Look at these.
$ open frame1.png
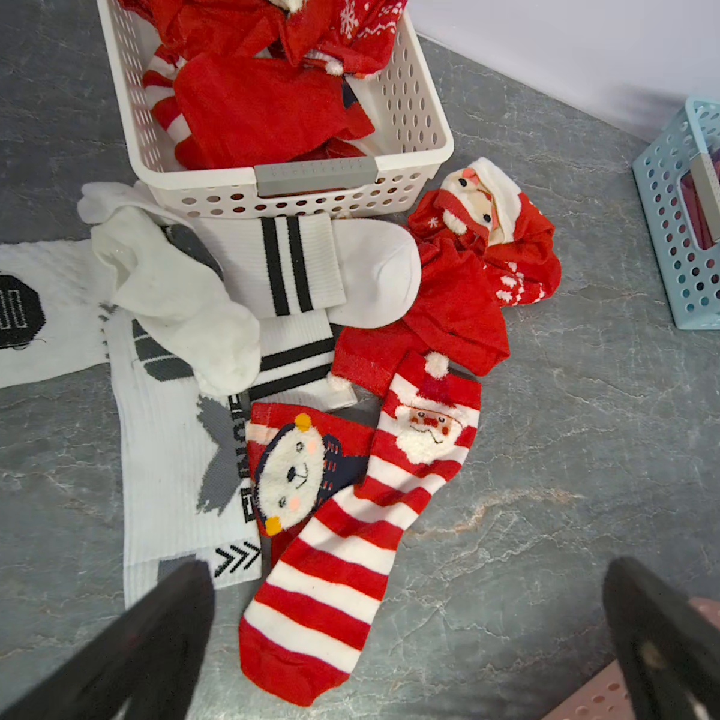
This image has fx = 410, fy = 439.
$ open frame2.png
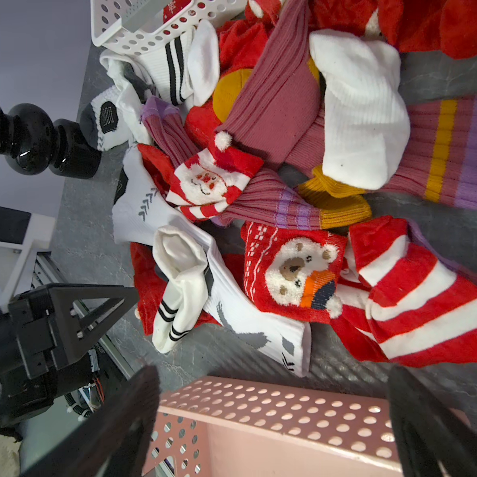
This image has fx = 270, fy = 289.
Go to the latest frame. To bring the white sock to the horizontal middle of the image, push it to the left.
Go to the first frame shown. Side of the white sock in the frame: left.
